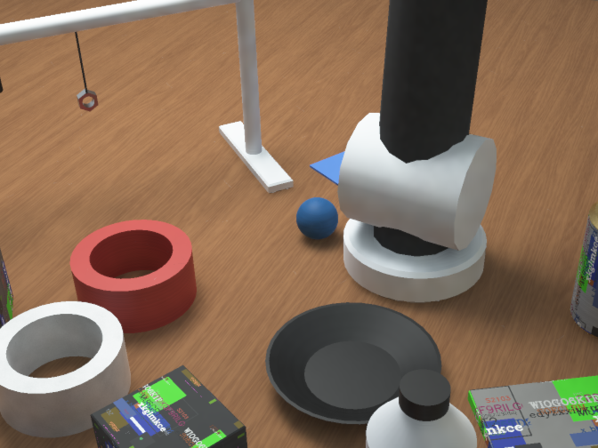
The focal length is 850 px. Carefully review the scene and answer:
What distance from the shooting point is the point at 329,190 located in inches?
37.37

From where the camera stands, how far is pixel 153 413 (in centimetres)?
50.9

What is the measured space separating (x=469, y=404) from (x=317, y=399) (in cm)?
12.0

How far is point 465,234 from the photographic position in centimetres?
76.7

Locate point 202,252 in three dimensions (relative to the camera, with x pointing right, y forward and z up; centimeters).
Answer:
(-9.7, 85.9, -2.8)

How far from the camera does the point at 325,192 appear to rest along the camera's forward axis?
94.6 centimetres

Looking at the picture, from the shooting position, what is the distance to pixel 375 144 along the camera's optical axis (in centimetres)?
75.5

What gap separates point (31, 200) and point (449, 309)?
48.0cm

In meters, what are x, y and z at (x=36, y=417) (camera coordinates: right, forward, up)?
(-0.201, 0.647, -0.148)

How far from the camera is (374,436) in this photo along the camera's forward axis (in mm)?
523

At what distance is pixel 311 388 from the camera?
692 millimetres

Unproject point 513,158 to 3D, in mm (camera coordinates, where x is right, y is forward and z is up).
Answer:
(248, 997, 76)

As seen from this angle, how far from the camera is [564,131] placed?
104.9cm

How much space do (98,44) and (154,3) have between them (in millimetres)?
497

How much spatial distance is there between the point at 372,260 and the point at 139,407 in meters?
0.323

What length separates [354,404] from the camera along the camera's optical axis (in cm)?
67.7
